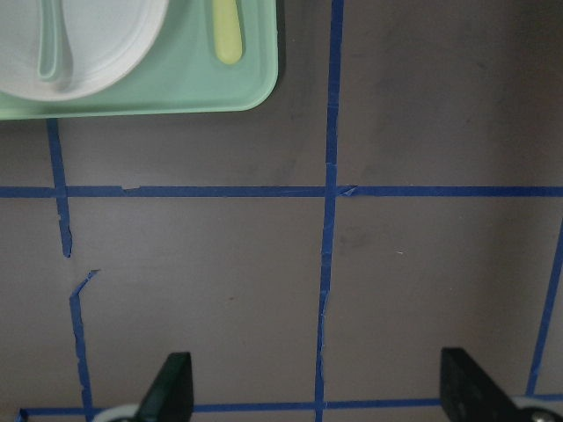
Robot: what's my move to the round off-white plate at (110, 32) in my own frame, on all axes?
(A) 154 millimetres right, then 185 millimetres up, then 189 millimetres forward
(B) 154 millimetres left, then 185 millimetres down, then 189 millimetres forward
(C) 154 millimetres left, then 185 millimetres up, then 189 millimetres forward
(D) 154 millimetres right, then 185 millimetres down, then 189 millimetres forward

C

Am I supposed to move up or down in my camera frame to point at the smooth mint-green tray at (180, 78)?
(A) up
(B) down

A

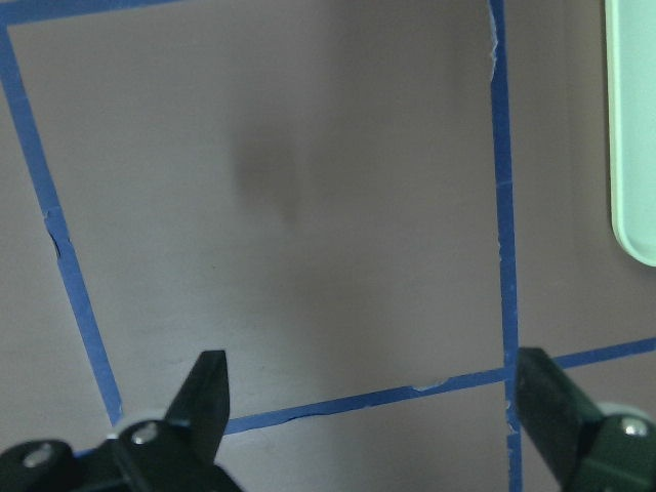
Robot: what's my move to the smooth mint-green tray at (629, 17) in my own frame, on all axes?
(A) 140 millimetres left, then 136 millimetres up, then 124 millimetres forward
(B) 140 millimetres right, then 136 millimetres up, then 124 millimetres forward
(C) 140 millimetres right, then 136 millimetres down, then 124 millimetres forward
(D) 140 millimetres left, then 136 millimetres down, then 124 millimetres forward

B

